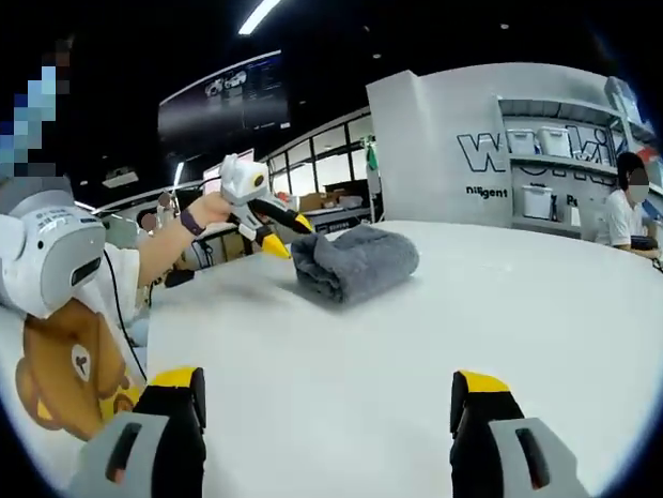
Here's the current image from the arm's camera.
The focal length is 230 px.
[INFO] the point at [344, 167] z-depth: 4.05 m
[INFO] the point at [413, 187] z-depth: 2.56 m
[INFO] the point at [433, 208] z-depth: 2.44 m
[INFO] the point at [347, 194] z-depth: 3.25 m
